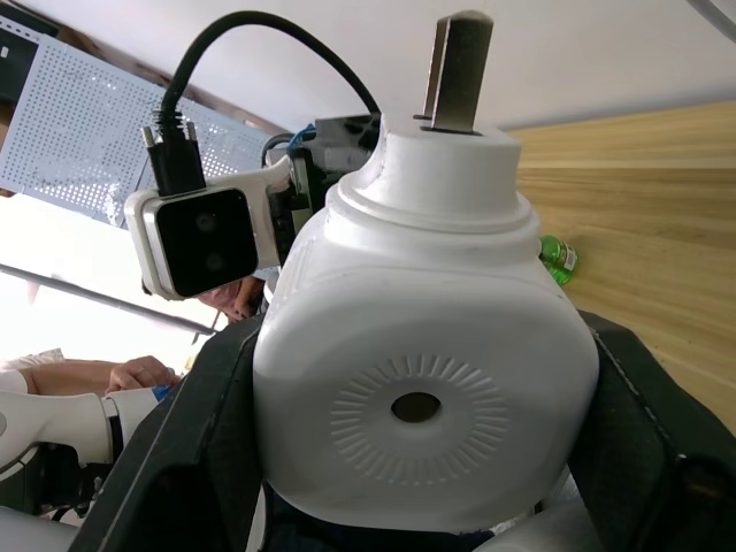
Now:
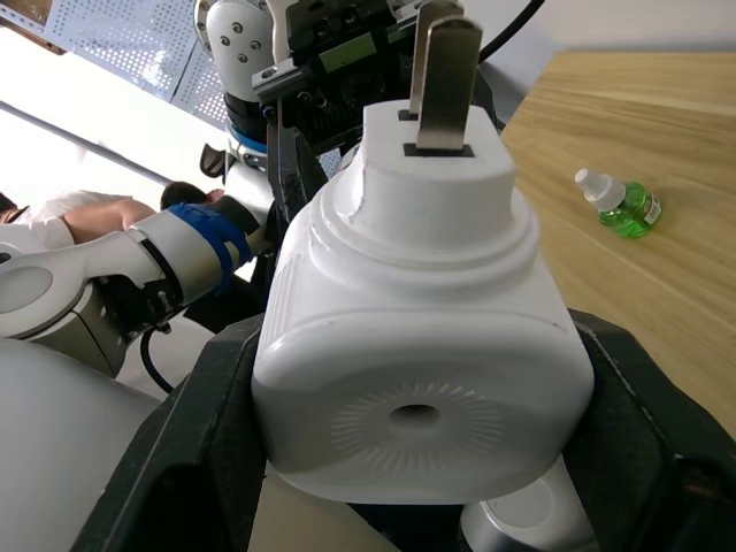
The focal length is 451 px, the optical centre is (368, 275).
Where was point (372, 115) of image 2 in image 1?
moved
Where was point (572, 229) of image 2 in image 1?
hidden
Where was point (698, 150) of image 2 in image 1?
[595, 200]
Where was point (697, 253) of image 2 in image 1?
[614, 289]
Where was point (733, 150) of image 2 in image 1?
[621, 195]
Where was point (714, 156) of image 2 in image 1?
[608, 203]
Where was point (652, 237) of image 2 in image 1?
[575, 282]
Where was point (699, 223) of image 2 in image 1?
[610, 262]
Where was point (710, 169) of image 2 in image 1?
[607, 214]
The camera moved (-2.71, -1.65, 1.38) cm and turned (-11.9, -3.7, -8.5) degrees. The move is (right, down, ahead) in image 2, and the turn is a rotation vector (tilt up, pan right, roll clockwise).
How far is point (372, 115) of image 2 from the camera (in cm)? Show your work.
Match in image 1: it moved, so can't triangulate
Estimated depth ≈ 7.8 cm
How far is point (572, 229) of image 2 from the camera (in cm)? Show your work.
Match in image 1: hidden, so can't triangulate
Estimated depth ≈ 51.6 cm
